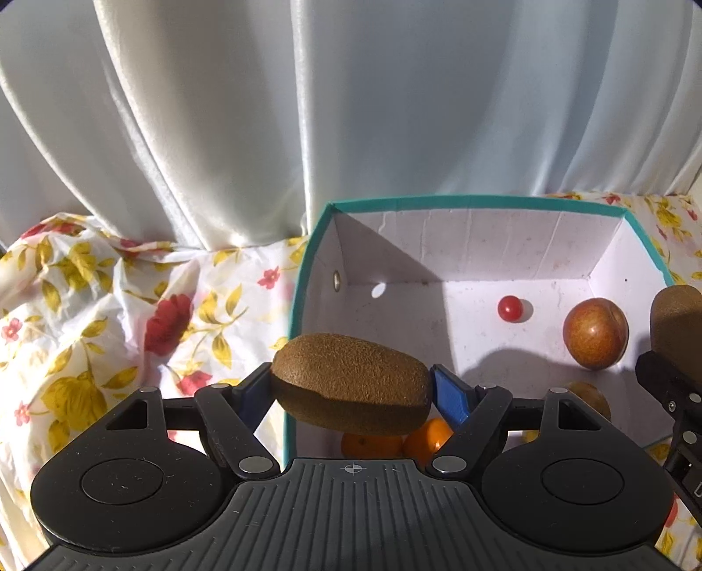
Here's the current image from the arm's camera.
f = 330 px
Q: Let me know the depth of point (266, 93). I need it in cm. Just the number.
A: 25.0
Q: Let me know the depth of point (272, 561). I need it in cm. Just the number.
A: 3.6
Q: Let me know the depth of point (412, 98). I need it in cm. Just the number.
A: 27.0
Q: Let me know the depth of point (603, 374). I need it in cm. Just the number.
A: 23.9
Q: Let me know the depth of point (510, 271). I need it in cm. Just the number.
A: 30.8
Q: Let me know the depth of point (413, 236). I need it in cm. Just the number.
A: 28.2
